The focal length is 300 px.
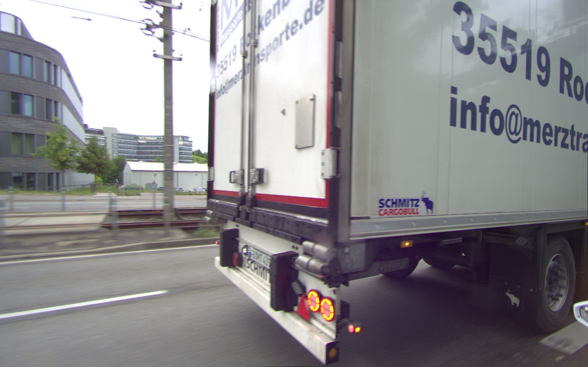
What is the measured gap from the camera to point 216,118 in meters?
1.29

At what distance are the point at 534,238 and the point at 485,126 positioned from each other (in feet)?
5.48

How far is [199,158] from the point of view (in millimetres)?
1071

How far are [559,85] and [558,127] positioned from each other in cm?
40

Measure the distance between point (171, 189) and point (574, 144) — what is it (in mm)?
4010

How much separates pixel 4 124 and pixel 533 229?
128ft

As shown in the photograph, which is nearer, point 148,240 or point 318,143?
point 318,143

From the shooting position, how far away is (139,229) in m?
8.09

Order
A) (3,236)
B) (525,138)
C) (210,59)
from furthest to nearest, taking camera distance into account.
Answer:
1. (3,236)
2. (525,138)
3. (210,59)

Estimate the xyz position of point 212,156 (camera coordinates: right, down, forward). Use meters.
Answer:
(-0.30, -0.10, 1.09)

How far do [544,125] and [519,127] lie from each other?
0.36 metres

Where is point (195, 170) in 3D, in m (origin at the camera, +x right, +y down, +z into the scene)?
(-0.35, -0.05, 1.05)

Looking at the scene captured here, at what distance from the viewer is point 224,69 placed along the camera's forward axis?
4.13ft

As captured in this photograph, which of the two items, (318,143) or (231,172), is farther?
(318,143)

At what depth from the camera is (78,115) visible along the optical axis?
47.6 meters

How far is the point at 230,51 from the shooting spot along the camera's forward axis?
1249mm

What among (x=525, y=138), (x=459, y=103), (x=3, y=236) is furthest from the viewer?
(x=3, y=236)

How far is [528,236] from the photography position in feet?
9.87

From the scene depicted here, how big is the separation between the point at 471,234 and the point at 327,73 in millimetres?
1643

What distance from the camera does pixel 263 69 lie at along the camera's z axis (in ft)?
4.47

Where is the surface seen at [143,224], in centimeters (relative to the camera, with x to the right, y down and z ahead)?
(-462, 115, 915)

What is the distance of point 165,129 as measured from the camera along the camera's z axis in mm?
1001
